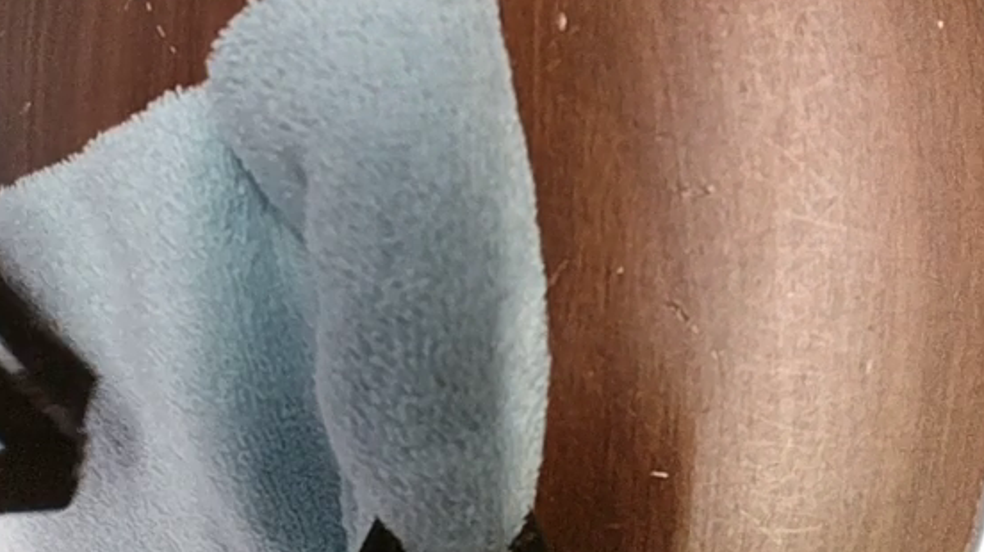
How far to the left or right of where the gripper is pointing is the light blue towel at pixel (287, 262)?

1.2 inches left

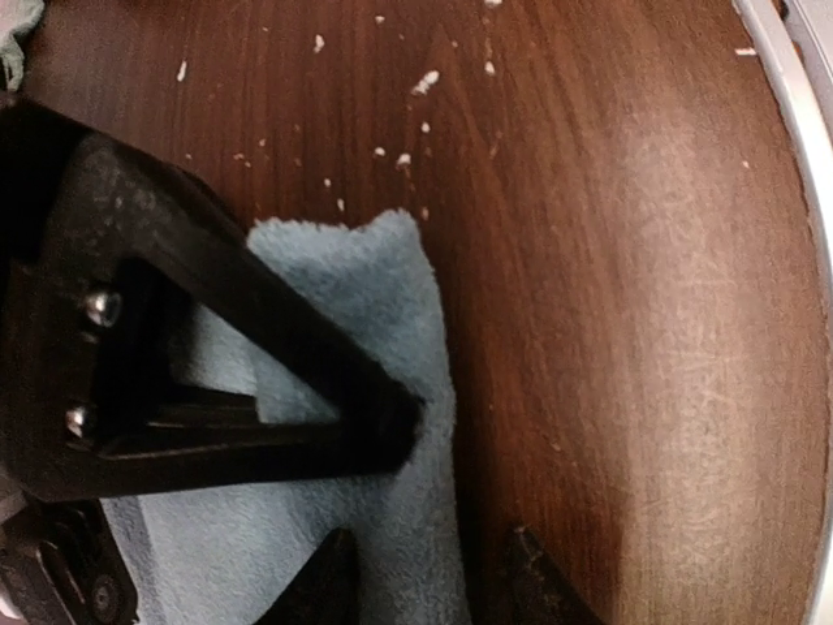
How far to the left or right of where the gripper is pointing is the light blue towel at pixel (212, 554)?

2.5 inches left

